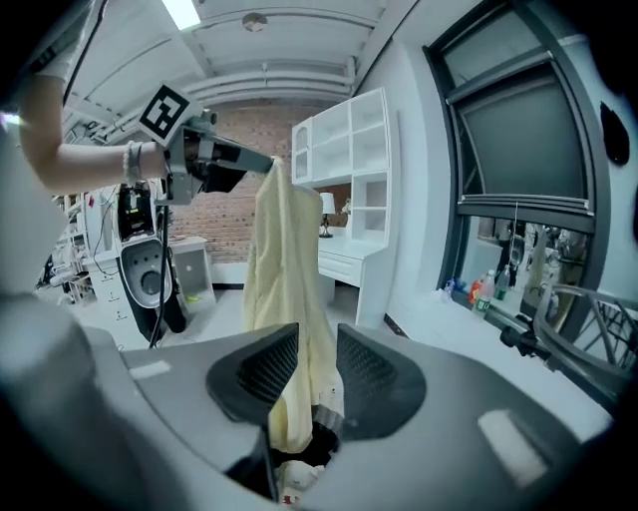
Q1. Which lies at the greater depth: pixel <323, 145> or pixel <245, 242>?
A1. pixel <245, 242>

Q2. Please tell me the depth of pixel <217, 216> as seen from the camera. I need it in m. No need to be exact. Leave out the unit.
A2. 1.6

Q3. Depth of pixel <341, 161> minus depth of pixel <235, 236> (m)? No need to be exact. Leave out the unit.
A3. -0.5

